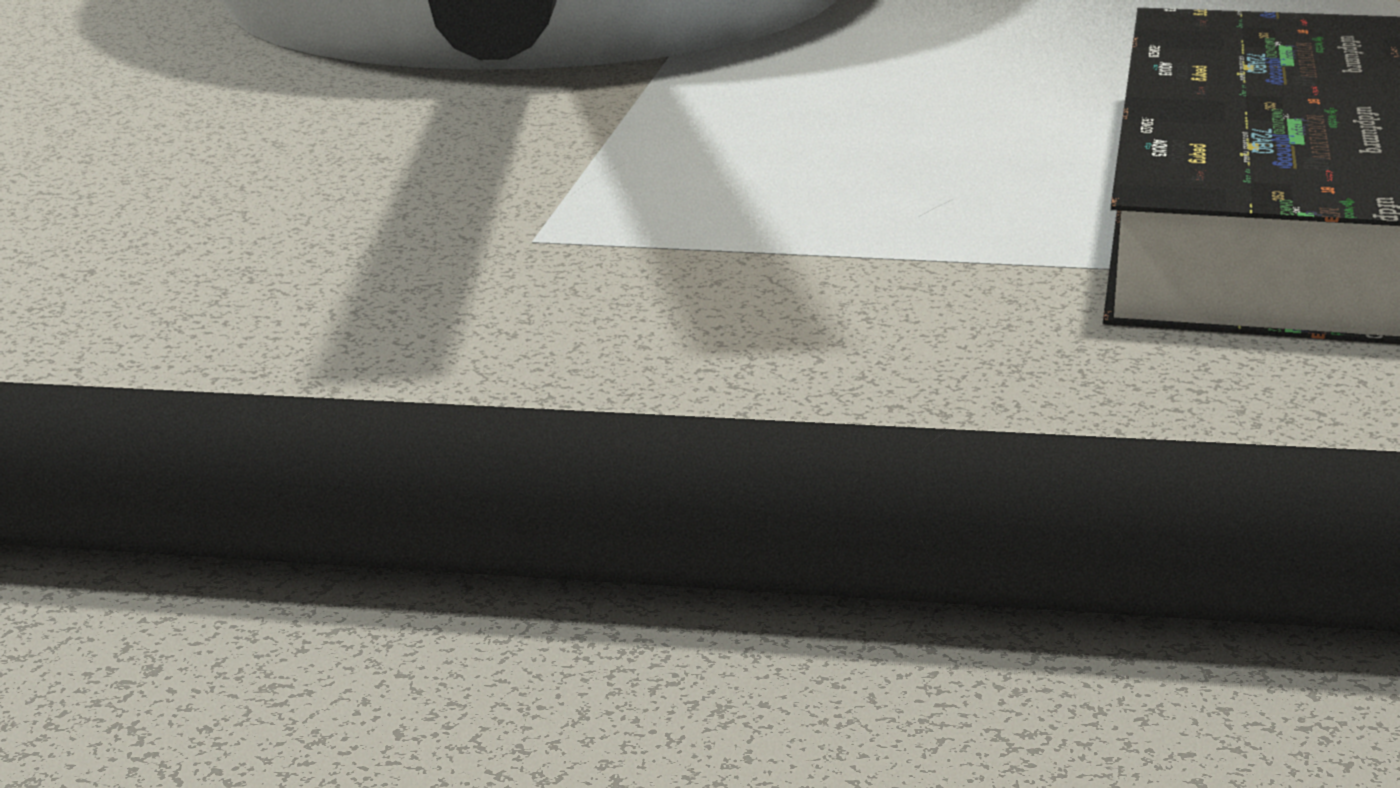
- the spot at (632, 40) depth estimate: 55.0 centimeters
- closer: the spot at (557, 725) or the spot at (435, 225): the spot at (557, 725)
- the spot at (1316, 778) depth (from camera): 24.9 centimeters
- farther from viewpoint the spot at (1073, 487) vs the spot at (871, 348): the spot at (871, 348)
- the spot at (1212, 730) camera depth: 25.9 centimeters
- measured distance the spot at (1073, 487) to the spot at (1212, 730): 3.7 centimeters
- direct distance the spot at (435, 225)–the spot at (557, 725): 19.7 centimeters
